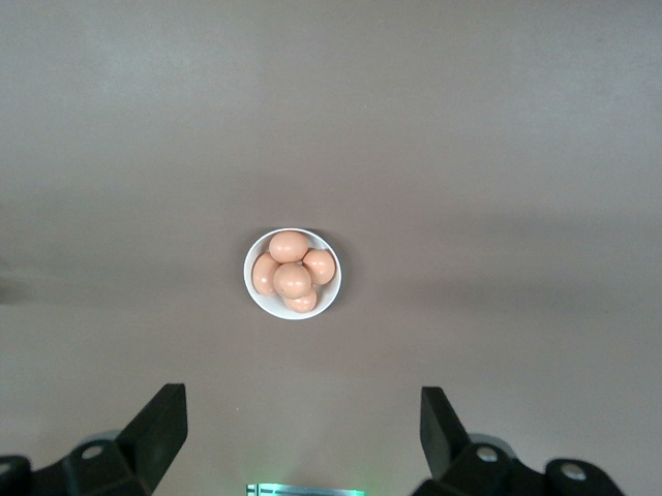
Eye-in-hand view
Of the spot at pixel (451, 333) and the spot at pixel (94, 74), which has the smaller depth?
spot at pixel (94, 74)
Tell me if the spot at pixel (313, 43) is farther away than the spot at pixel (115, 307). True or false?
false
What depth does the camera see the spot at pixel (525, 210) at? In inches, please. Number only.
19.6
